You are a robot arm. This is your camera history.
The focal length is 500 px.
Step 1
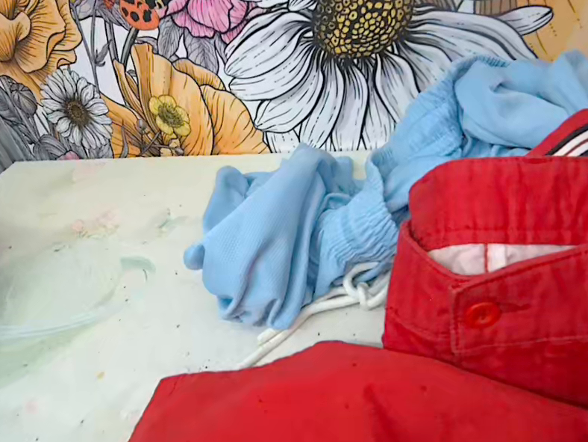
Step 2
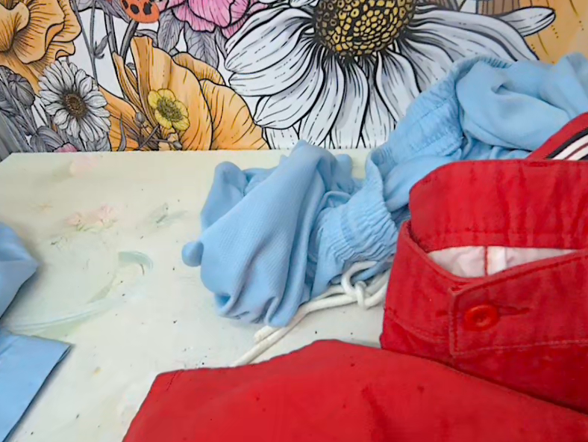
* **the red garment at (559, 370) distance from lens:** 24.1 centimeters
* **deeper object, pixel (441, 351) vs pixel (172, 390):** pixel (172, 390)
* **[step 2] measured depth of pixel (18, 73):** 72.0 centimeters
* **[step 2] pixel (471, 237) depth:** 25.3 centimeters
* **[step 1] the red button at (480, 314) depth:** 23.7 centimeters
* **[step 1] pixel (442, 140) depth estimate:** 39.5 centimeters
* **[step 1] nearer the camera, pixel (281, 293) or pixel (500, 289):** pixel (500, 289)
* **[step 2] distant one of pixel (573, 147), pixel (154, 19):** pixel (154, 19)
